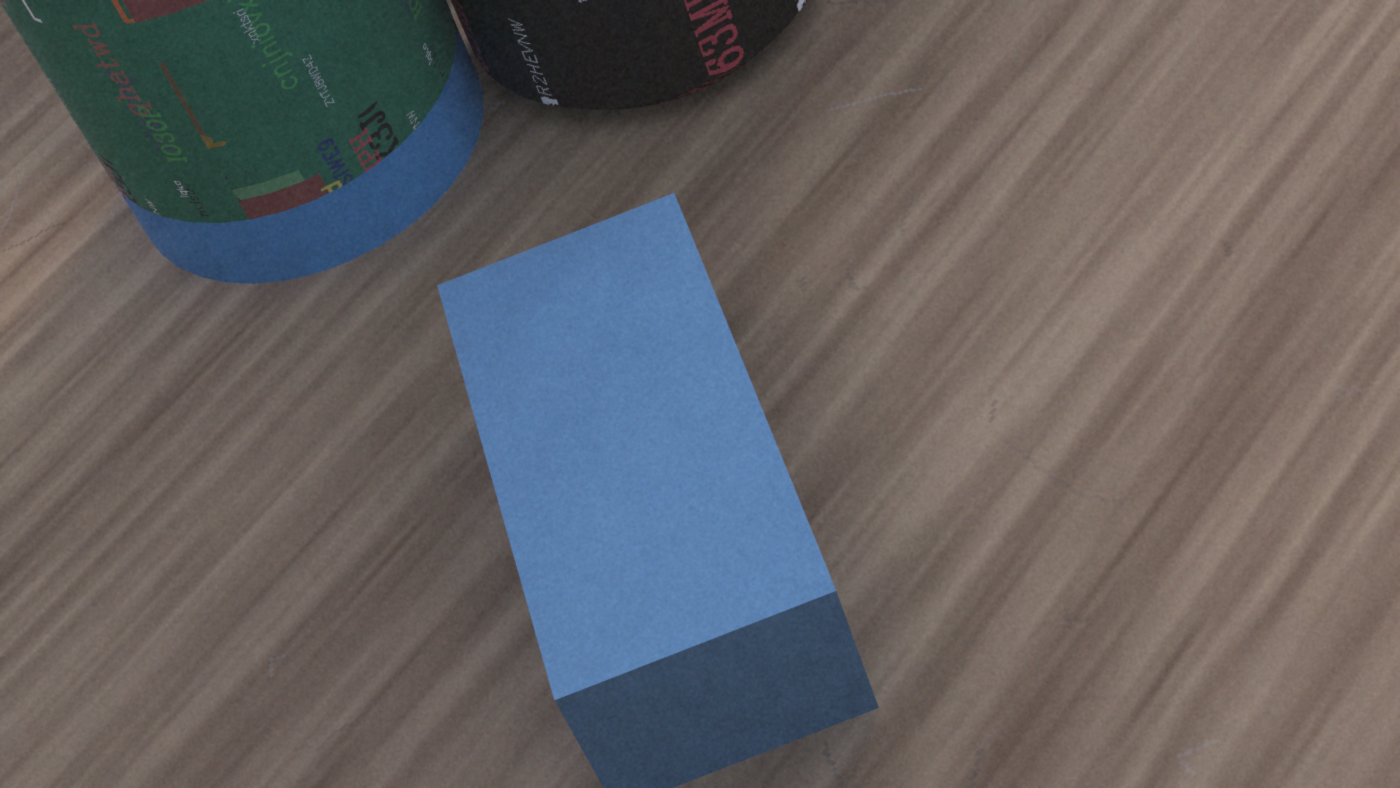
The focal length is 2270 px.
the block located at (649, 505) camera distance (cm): 29.4
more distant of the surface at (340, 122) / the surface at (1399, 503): surface at (340, 122)
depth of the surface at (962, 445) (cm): 32.2
